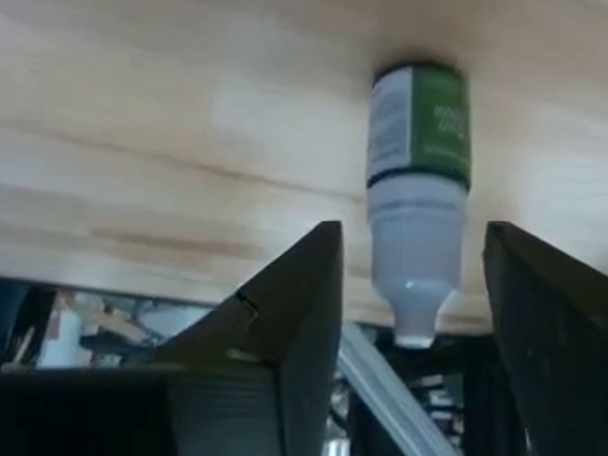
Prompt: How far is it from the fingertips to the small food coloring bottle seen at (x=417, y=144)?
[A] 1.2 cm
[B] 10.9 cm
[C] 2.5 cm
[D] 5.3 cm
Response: [C]

